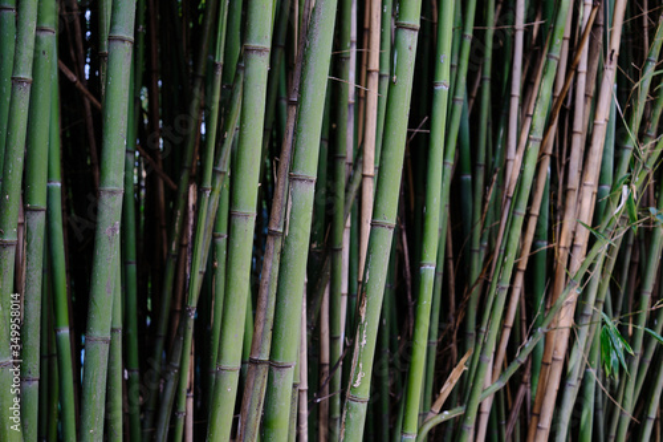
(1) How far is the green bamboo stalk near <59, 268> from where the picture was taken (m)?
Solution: about 2.48 m
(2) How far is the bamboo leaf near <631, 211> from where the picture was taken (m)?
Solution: about 3.00 m
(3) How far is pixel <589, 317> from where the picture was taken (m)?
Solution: about 3.10 m
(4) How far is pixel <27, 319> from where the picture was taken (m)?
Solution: about 2.34 m
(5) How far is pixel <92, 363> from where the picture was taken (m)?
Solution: about 2.34 m
